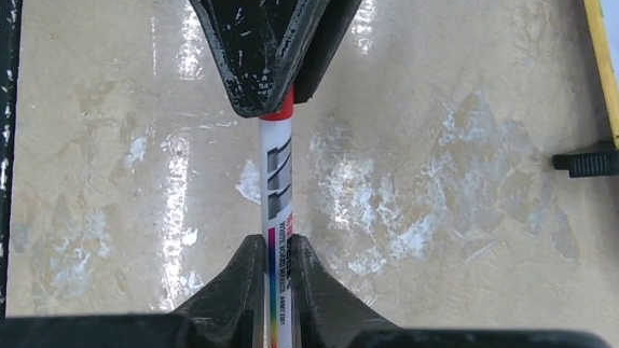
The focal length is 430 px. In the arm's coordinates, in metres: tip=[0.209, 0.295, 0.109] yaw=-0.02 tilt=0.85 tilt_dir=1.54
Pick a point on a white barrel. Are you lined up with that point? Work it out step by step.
White barrel: at (276, 189)
Where the gripper would land if it went straight down: (278, 244)
Error right in the image ~ 0.000 m
Error up in the image ~ 0.020 m
Image right, in the arm's axes = (cos(yaw), sin(yaw)) = (cos(-0.02), sin(-0.02)) = (1.000, -0.020)
Image up, in the arm's axes = (-sin(yaw), cos(yaw)) = (0.020, 1.000)
Move = error right * image right + error up * image up = 0.000 * (1.000, -0.020) + 0.020 * (0.020, 1.000) = (0.000, 0.020) m
Target = tip + move = (0.209, 0.295) + (0.000, 0.020) = (0.209, 0.315) m
Distance to move = sqrt(0.000**2 + 0.020**2) = 0.02000 m
Lined up (within 0.02 m)? 0.02000 >= 0.02, so no
